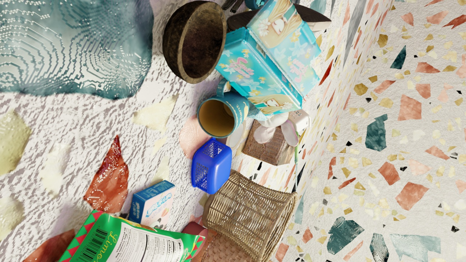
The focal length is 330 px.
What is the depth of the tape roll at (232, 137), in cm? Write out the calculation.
Edge pixels: (217, 140), (246, 122)
Physical span across the view ≈ 8.3 cm
Span in the image = √((246 - 217)² + (140 - 122)²) = 34 px
Depth = focal length × physical span / span in the image = 330 × 8.3 / 34 = 80.6 cm
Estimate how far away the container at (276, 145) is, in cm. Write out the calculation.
Edge pixels: (247, 136), (293, 153)
Physical span across the view ≈ 15.3 cm
Span in the image = √((293 - 247)² + (153 - 136)²) = 49 px
Depth = focal length × physical span / span in the image = 330 × 15.3 / 49 = 103.0 cm
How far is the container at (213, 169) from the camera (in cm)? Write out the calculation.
Edge pixels: (212, 137), (212, 194)
Physical span across the view ≈ 13.0 cm
Span in the image = 194 - 137 = 57 px
Depth = focal length × physical span / span in the image = 330 × 13.0 / 57 = 75.3 cm
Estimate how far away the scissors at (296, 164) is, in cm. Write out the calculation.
Edge pixels: (296, 132), (295, 191)
Physical span across the view ≈ 16.6 cm
Span in the image = √((296 - 295)² + (191 - 132)²) = 59 px
Depth = focal length × physical span / span in the image = 330 × 16.6 / 59 = 92.8 cm
